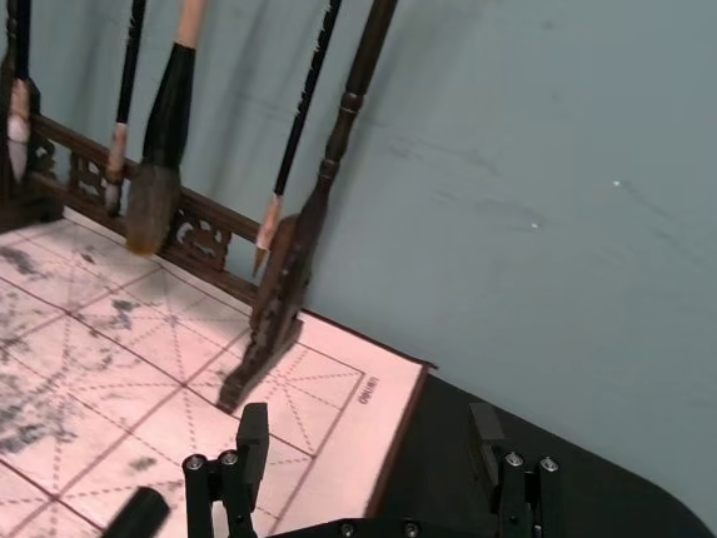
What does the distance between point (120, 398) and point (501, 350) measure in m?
0.292

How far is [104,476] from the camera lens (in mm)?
252

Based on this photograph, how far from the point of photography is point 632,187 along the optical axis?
0.349 metres

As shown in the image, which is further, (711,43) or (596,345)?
(596,345)

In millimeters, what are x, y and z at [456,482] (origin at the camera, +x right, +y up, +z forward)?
(64, -140, 326)

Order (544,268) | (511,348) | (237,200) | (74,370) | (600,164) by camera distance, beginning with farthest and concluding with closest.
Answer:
(237,200), (511,348), (544,268), (600,164), (74,370)

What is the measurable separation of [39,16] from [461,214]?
41.9 centimetres

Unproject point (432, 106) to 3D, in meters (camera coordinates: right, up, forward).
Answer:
(0.055, 0.121, 0.368)

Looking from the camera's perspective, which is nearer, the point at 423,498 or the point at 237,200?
the point at 423,498

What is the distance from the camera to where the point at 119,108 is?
30.9 centimetres

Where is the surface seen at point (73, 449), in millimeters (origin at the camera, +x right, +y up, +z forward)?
(-153, -97, 258)

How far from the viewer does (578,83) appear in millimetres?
336

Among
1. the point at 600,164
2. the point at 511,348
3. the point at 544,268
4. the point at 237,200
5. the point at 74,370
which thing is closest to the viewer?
the point at 74,370

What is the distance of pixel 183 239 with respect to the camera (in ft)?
1.137

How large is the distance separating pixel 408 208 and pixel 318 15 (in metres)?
0.163

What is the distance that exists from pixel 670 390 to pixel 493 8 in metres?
0.318

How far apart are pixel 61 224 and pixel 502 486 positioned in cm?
43.7

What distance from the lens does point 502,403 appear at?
43.4 cm

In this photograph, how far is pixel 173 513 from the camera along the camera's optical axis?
248 mm

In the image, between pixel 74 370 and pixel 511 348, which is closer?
pixel 74 370

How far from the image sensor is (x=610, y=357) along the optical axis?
0.395 m

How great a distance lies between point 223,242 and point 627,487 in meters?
0.358

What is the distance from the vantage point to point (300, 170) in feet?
1.369
